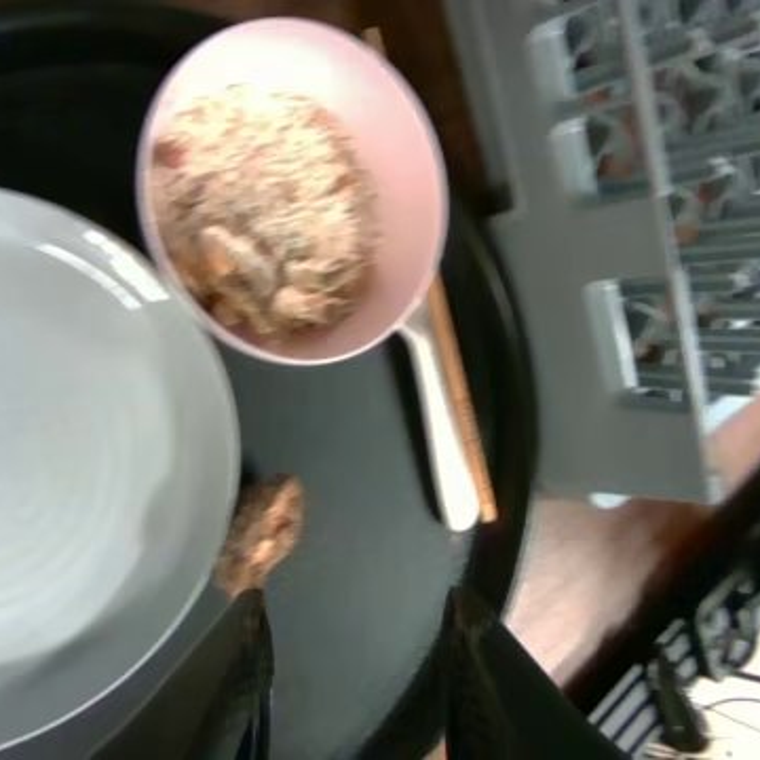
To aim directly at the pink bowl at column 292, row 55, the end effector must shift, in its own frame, up.
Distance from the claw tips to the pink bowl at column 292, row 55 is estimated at 22.0 centimeters.
